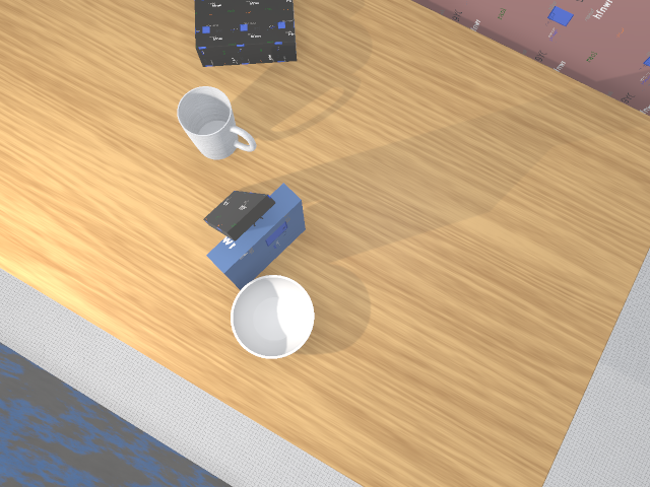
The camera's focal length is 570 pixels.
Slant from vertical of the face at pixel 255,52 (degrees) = 0°
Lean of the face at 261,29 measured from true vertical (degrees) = 90°
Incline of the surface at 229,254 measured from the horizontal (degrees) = 0°
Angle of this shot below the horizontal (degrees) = 77°
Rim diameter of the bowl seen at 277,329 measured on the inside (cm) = 11 cm
